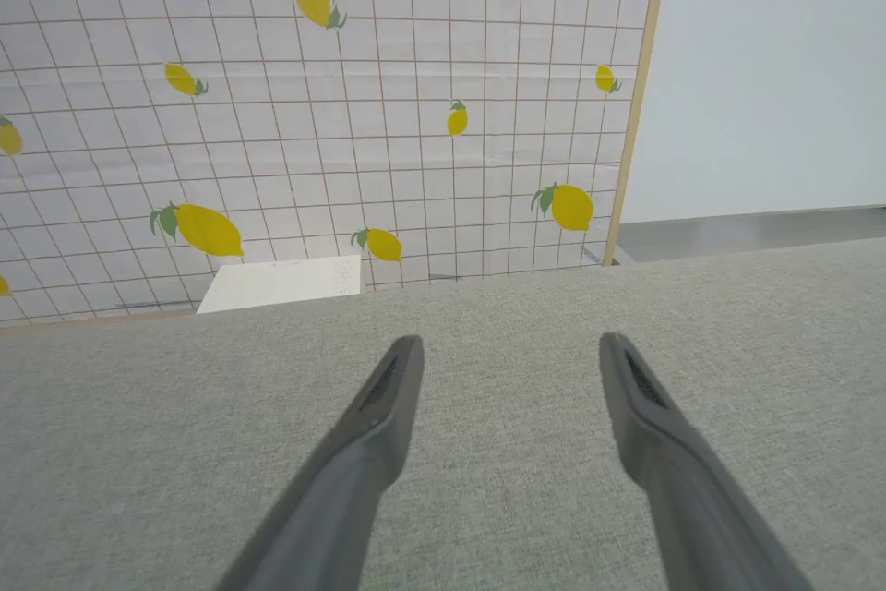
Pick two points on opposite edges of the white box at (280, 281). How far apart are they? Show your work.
True size ≈ 22.5 cm
Edge pixels: (208, 290), (361, 271)
Size in the image = √((361 - 208)² + (290 - 271)²) = 154 px
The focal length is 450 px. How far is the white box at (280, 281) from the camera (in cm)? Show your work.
Distance from the camera = focal length × true size / size in the image = 450 × 22.5 / 154 = 65.7 cm
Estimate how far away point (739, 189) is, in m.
1.112
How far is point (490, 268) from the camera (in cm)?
84.0
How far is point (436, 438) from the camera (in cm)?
17.4
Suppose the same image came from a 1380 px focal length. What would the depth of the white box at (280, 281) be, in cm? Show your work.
Distance from the camera = focal length × true size / size in the image = 1380 × 22.5 / 154 = 201.6 cm
